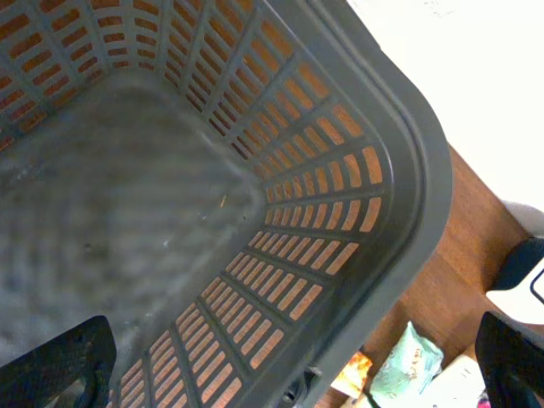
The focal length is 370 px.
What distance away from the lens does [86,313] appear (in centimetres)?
38.7

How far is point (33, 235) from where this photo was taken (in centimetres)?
37.9

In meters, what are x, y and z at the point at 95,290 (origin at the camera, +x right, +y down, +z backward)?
(-0.181, 0.089, -0.391)

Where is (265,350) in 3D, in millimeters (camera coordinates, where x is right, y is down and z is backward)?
(-3, 88, -222)

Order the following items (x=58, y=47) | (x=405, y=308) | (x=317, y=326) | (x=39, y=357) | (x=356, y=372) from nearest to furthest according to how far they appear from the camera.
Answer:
1. (x=39, y=357)
2. (x=317, y=326)
3. (x=58, y=47)
4. (x=356, y=372)
5. (x=405, y=308)

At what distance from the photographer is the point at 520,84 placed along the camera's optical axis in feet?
1.359

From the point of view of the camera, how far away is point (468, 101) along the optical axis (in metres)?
0.483

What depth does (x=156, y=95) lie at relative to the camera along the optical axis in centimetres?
41.8

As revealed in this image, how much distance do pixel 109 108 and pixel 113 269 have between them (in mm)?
171

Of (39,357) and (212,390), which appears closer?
(39,357)

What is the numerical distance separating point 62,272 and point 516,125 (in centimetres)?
56.5

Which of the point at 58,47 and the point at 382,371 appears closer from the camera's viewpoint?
the point at 58,47

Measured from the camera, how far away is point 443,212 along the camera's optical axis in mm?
206

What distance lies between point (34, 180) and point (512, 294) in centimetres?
62.5

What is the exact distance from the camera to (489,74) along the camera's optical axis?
0.431 meters

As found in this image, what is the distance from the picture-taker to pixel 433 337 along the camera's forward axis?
52.9 cm

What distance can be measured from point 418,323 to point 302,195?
0.310 m
